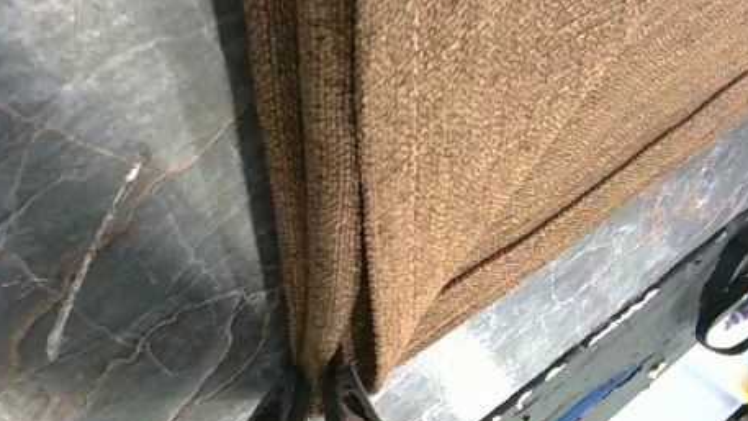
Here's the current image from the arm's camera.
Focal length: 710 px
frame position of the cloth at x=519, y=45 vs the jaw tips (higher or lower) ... higher
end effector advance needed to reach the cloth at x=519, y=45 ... 3 cm
